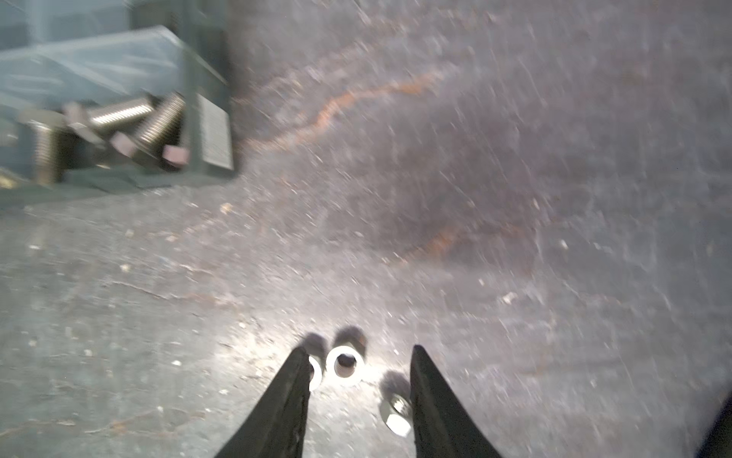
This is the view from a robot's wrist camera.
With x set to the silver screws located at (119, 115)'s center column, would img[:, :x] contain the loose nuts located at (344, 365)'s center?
no
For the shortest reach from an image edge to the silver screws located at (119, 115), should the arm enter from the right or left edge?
left
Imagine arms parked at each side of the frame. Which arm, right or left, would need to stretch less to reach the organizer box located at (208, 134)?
left
